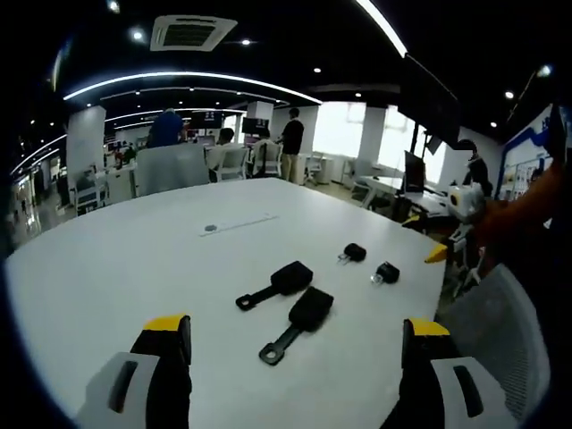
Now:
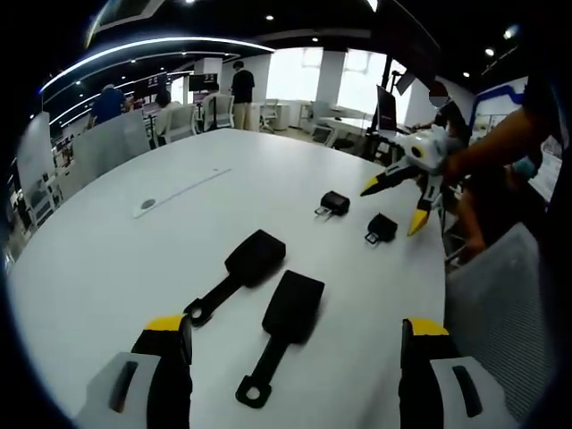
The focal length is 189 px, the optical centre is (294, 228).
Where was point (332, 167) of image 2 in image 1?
[359, 225]
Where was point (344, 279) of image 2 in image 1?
[349, 301]
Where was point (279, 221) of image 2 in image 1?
[311, 259]
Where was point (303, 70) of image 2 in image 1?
[347, 125]
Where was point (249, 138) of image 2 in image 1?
[295, 192]
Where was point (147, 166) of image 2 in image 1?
[206, 198]
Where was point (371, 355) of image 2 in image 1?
[358, 351]
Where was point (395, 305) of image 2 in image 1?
[384, 324]
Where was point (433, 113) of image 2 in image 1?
[466, 169]
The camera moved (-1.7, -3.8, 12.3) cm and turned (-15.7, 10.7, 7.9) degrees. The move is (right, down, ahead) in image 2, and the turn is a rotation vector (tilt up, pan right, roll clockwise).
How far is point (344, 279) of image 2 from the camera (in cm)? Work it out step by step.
In image 1: (349, 301)
Lens distortion: too large to triangulate
Depth by eye ≈ 24.6 cm
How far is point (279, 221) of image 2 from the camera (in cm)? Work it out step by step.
In image 1: (311, 259)
Lens distortion: small
Without the rotation = (311, 259) rotated by (15.7, -10.7, -7.9) degrees = (276, 207)
Disparity in y = 207 - 221 = -14 px
Pixels from centre = 207 - 228 = -21 px
Depth = (focal length * move down - pixels from centre * move ahead) / disparity = (189 * (-3.8) - (-21) * 12.3) / (-14) = (-718.2 - (-258.3)) / (-14) = -459.9 / (-14) = 32.9 cm
